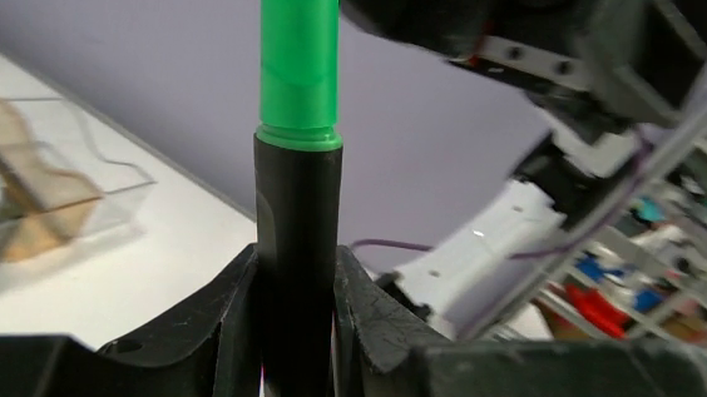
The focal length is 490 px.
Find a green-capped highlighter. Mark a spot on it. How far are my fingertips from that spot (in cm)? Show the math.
Where the fingertips would meet: pixel (297, 253), depth ~ 14.9 cm
Green-capped highlighter: pixel (298, 55), depth ~ 9.2 cm
Ahead = object depth - fingertip depth = 9.2 - 14.9 = -5.7 cm
Right of the fingertips ~ 0.2 cm
Down from the fingertips ~ -4.3 cm
Distance = sqrt(ahead**2 + right**2 + down**2) = sqrt((-5.7)**2 + 0.2**2 + (-4.3)**2) = 7.1 cm
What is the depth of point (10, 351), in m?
0.035
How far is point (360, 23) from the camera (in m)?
0.211
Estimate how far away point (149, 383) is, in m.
0.050
